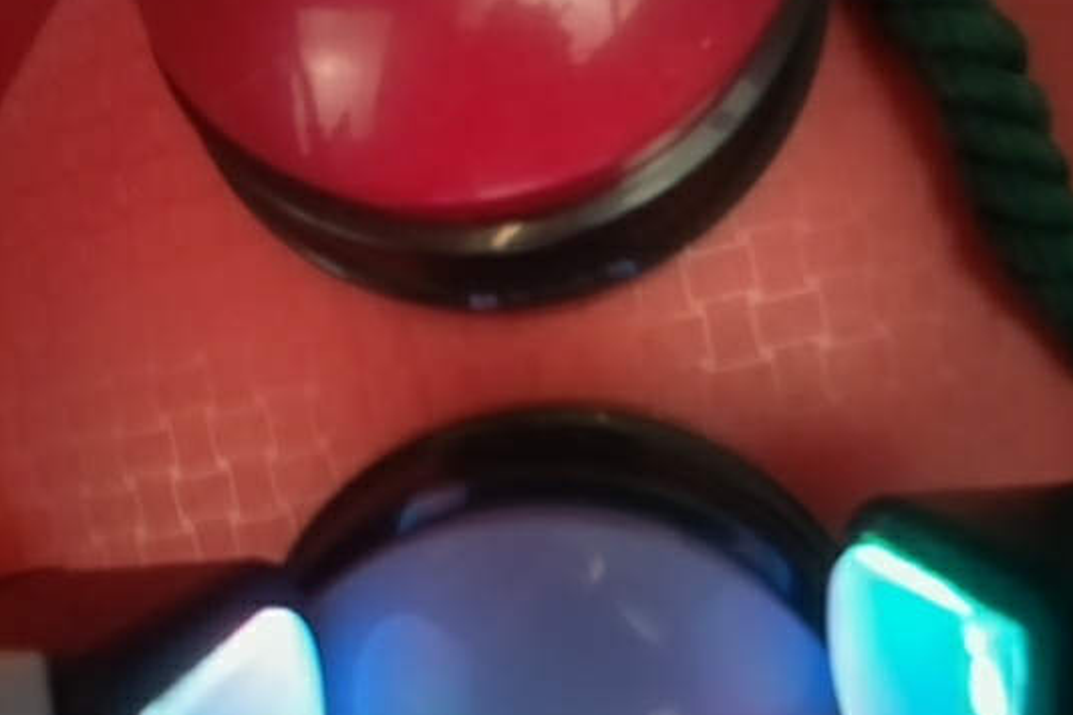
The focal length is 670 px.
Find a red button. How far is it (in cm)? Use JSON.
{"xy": [441, 47], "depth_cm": 6.0}
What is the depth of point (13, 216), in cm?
9.1
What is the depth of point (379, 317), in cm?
9.1
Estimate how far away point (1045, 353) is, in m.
0.090
